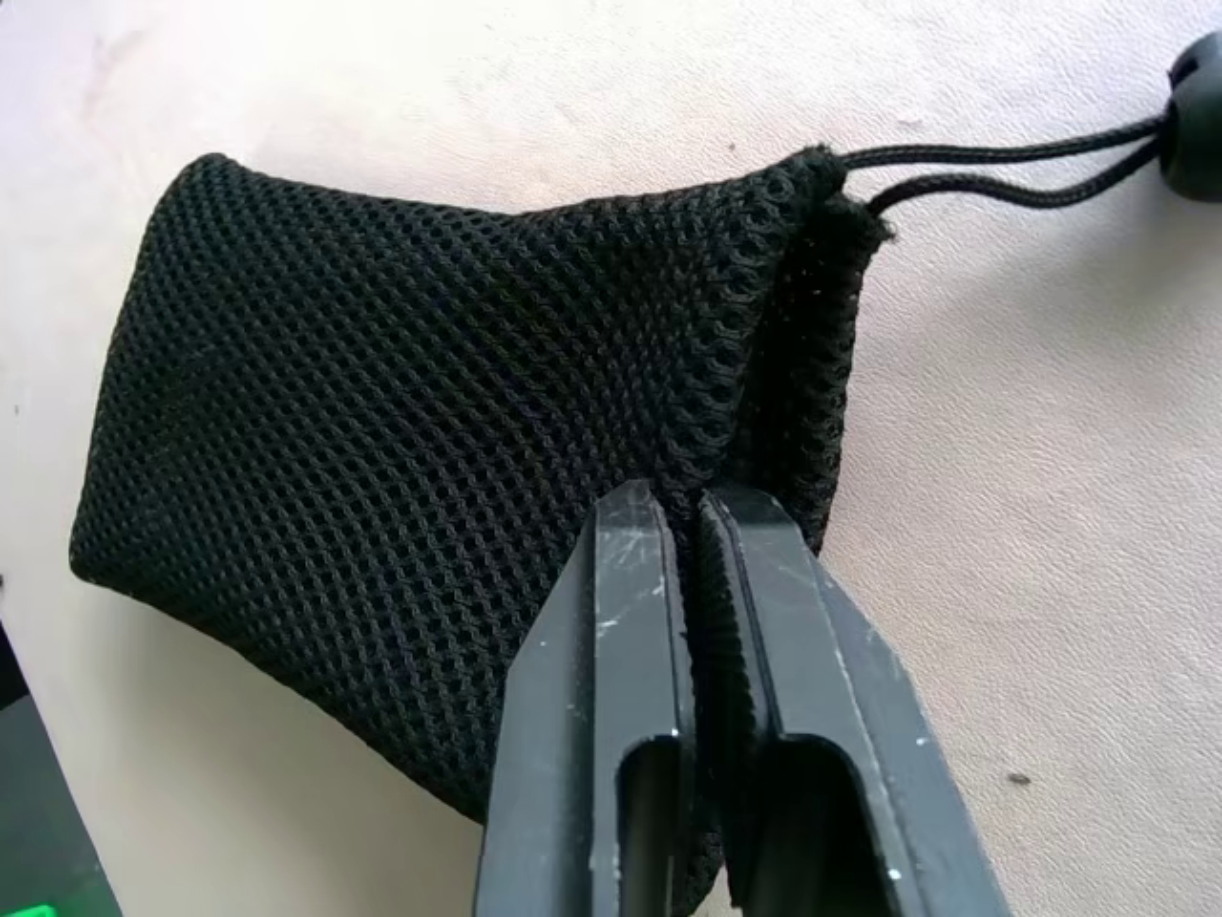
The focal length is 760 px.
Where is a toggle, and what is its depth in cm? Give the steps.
Position in the image: (1198, 115)
Opposite edges: (1190, 46), (1190, 199)
Size in the image = 199 - 46 = 153 px
Actual size ≈ 1.8 cm
Depth = focal length × actual size / size in the image = 760 × 1.8 / 153 = 8.9 cm
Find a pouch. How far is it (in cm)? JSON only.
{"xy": [438, 440], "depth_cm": 11.1}
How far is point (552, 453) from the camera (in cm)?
10.3
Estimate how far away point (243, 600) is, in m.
0.121
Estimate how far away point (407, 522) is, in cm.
11.2
